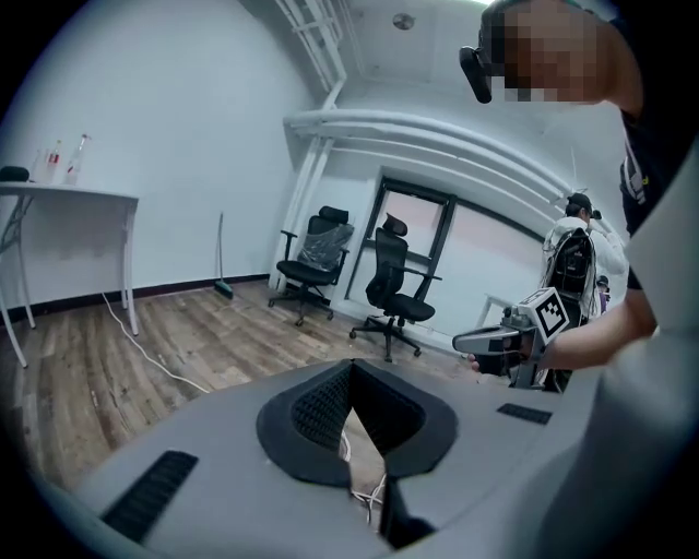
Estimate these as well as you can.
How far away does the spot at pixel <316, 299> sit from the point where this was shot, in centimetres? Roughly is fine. Roughly 201 cm from the viewpoint.
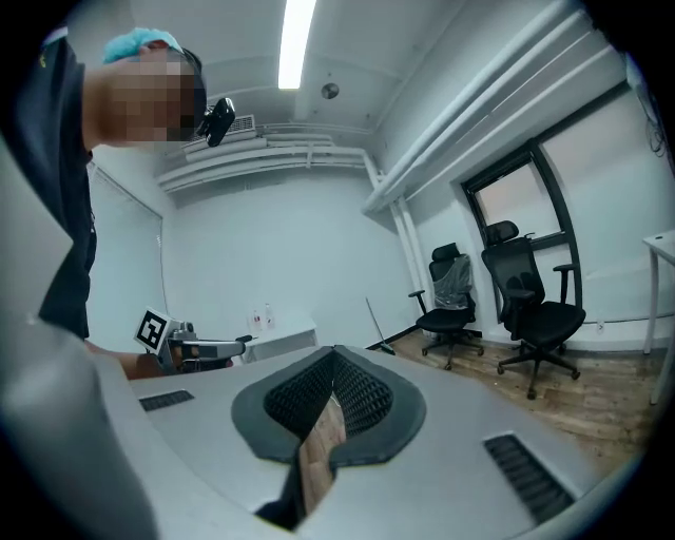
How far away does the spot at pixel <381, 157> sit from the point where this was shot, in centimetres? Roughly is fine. Roughly 216 cm from the viewpoint.
